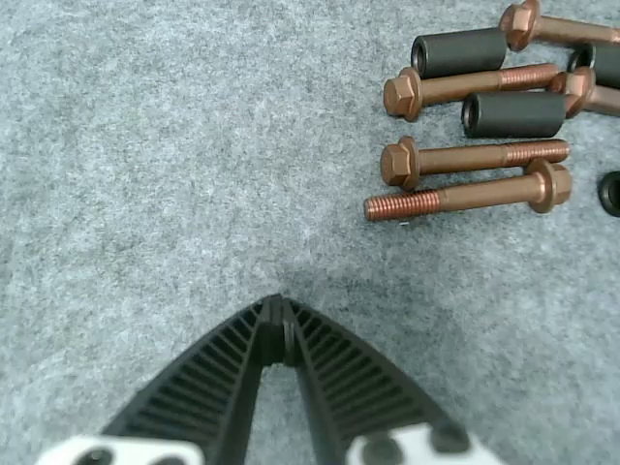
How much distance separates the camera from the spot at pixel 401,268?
About 164 mm from the camera.
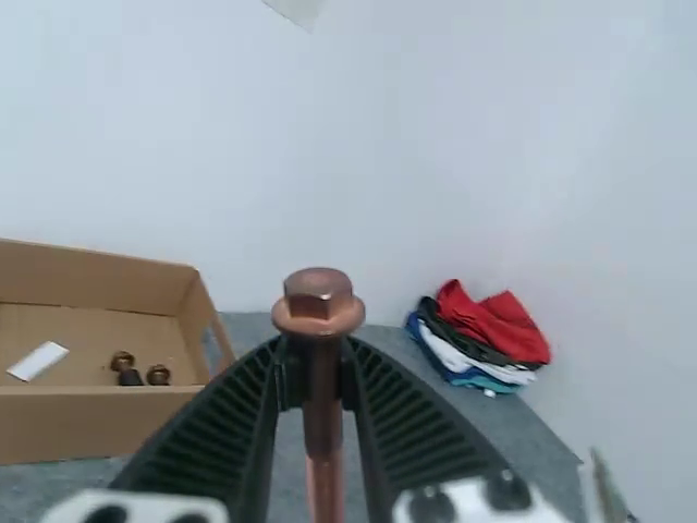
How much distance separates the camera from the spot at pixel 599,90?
About 715 mm from the camera.
